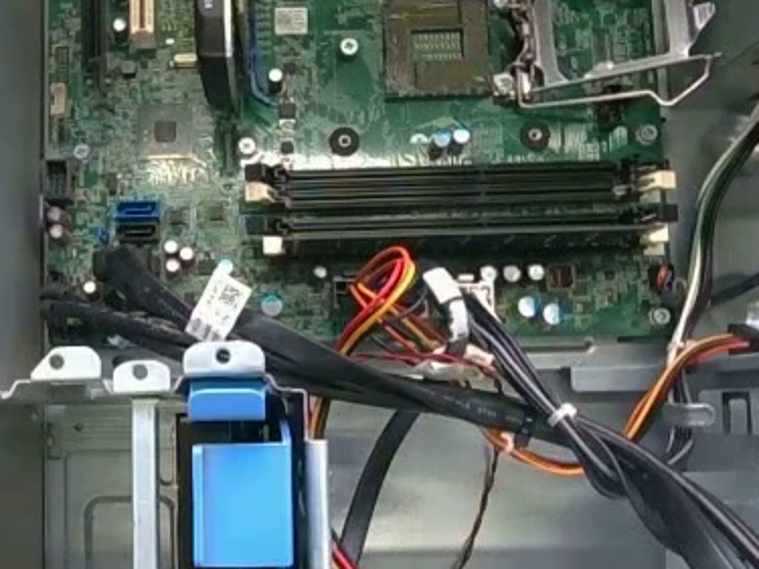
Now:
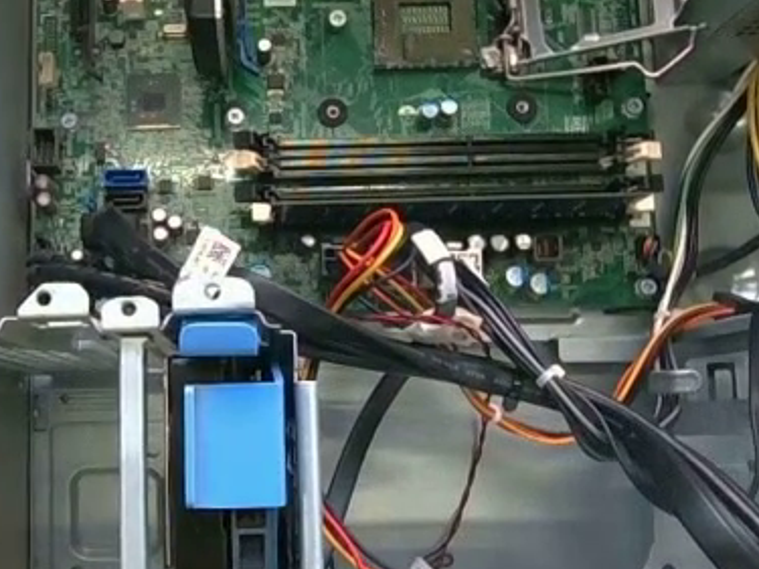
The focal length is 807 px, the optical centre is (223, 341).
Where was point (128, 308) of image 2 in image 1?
[139, 371]
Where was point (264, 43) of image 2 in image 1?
[275, 73]
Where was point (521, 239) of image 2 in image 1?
[533, 270]
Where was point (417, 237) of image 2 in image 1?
[429, 276]
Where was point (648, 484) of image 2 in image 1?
[658, 525]
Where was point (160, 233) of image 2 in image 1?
[173, 265]
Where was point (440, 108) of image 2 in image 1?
[452, 136]
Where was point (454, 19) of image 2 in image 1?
[466, 45]
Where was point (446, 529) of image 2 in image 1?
[458, 558]
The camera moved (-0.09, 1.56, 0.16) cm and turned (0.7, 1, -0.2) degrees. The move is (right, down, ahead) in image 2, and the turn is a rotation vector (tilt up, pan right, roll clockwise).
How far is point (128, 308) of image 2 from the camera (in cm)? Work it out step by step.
In image 1: (139, 371)
Lens distortion: small
Corrected for the turn = (139, 371) rotated by (-0.7, -1, 0.2) degrees = (125, 381)
Shift in y = 381 - 308 = 73 px
Pixels from centre = 381 - 341 = 40 px
Depth = (focal length * move down - pixels from centre * move ahead) / shift = (807 * 1.56 - 40 * 0.16) / 73 = (1258.92 - 6.4) / 73 = 1252.52 / 73 = 17.2 cm
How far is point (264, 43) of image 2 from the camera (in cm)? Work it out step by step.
In image 1: (275, 73)
Lens distortion: small
Corrected for the turn = (275, 73) rotated by (-0.7, -1, 0.2) degrees = (262, 84)
Shift in y = 84 - 43 = 41 px
Pixels from centre = 84 - 341 = -257 px
Depth = (focal length * move down - pixels from centre * move ahead) / shift = (807 * 1.56 - (-257) * 0.16) / 41 = (1258.92 - (-41.12)) / 41 = 1300.04 / 41 = 31.7 cm
